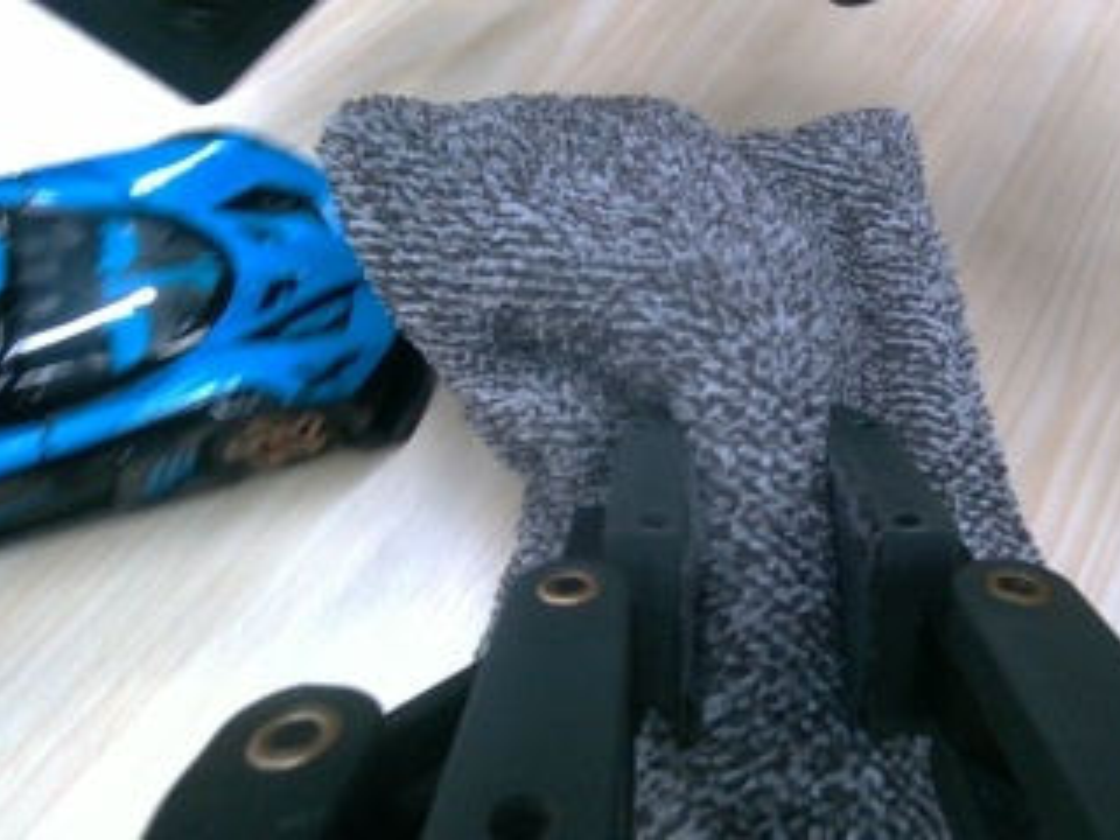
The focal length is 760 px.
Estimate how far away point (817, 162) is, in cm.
10.6
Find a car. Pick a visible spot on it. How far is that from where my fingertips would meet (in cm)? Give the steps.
Where the fingertips would meet: pixel (740, 470), depth ≈ 11.4 cm
Car: pixel (173, 348), depth ≈ 13.1 cm
Forward = object depth - fingertip depth = 13.1 - 11.4 = 1.7 cm
Right of the fingertips ≈ -9.7 cm
Down from the fingertips ≈ -2.0 cm
Distance = sqrt(forward^2 + right^2 + down^2) = sqrt(1.7^2 + (-9.7)^2 + (-2.0)^2) = 10.0 cm
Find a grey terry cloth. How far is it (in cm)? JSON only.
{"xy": [628, 260], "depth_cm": 8.7}
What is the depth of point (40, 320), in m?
0.127
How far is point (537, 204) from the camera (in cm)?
8.8
